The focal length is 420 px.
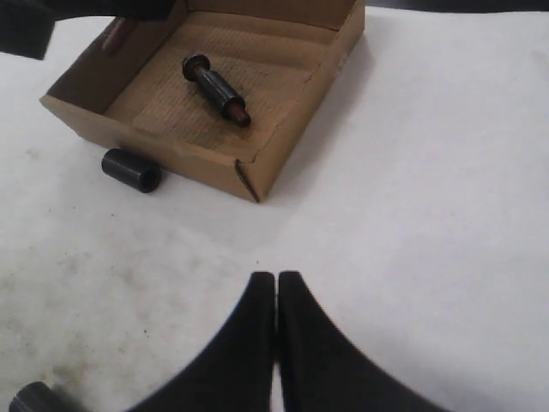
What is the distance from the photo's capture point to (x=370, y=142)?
0.787 feet

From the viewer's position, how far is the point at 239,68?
29.8 centimetres

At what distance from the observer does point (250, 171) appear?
0.207 metres

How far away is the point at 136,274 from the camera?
0.228 meters

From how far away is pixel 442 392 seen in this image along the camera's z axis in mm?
167

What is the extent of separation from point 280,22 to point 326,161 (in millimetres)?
132

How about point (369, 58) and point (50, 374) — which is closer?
point (50, 374)

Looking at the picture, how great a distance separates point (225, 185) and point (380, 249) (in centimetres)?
8.9

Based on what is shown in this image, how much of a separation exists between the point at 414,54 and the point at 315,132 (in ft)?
0.274

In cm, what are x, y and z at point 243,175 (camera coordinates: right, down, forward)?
(-1.6, -0.6, 21.1)

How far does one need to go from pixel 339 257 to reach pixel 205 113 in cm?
13.7

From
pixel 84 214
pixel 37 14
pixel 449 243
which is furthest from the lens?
pixel 84 214

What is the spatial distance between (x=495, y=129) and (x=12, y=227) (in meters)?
0.292

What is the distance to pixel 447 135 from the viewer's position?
0.756 feet

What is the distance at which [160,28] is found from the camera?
0.331 m

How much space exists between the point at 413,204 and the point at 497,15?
147mm

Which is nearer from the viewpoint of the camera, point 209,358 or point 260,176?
point 209,358

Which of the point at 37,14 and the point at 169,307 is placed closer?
the point at 37,14

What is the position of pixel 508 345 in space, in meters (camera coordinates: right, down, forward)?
(0.094, 0.064, 0.171)

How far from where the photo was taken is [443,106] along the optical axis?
0.241m

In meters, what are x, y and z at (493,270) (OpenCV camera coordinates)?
(0.097, 0.037, 0.187)

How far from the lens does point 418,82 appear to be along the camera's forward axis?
10.02 inches

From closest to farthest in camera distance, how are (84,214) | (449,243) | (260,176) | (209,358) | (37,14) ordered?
(209,358) < (37,14) < (449,243) < (260,176) < (84,214)
